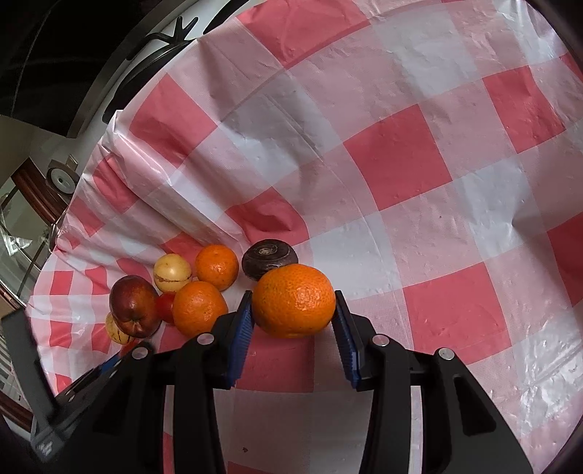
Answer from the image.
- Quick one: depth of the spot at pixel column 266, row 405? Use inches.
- It's about 4.2 in away.
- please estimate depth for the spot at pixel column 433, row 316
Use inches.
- Its depth is about 3.9 in.
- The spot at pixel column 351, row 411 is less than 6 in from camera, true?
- Yep
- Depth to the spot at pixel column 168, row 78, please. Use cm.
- I'd say 9.6 cm.
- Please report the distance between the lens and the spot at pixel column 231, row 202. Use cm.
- Maybe 16.8 cm.
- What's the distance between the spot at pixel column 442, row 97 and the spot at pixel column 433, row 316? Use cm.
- ~12.7 cm
